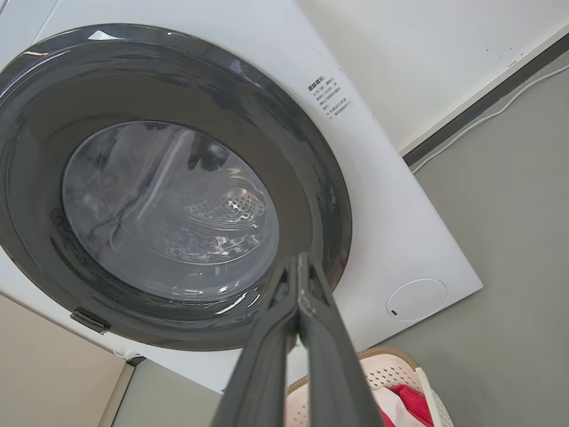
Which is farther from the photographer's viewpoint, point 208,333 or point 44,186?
point 208,333

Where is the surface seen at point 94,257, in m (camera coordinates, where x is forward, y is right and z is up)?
(0.442, -0.283, -0.065)

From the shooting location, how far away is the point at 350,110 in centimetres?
30.3

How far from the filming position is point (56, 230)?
1.291 ft

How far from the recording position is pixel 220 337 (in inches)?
19.40

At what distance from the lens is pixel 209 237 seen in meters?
0.46

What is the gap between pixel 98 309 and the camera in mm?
463

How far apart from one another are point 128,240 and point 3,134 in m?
0.20

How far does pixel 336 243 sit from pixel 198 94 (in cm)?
23.7

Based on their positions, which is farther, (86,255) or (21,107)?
(86,255)

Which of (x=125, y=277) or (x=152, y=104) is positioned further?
(x=125, y=277)

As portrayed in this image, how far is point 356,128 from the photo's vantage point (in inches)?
12.25

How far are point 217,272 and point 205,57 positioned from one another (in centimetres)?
32.4

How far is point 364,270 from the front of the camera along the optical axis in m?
0.42

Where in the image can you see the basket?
(396, 370)

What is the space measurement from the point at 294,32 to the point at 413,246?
29.9 cm

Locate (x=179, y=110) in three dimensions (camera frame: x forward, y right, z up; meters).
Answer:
(0.302, -0.107, 0.106)

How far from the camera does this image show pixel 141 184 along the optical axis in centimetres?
41.0
